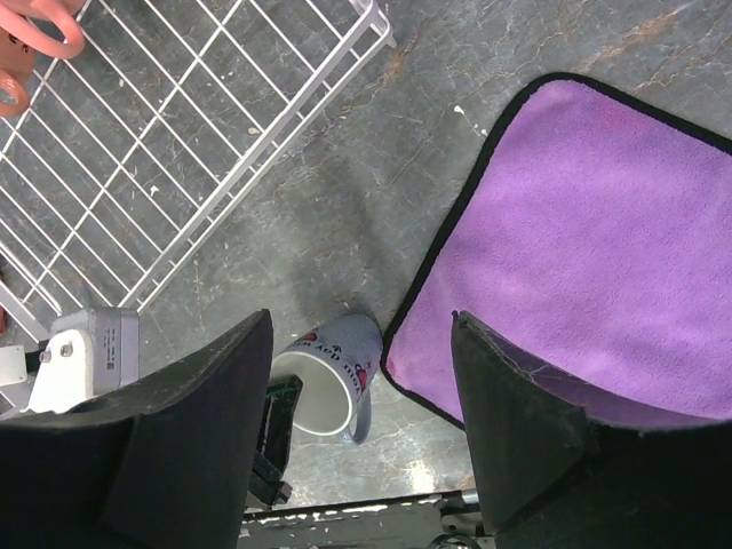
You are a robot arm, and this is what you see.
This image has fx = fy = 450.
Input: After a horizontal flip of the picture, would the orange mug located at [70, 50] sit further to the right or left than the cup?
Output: right
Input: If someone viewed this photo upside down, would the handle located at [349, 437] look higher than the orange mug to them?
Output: yes
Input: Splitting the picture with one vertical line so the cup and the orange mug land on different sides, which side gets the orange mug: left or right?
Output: left
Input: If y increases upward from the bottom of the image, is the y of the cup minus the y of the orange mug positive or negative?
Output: negative
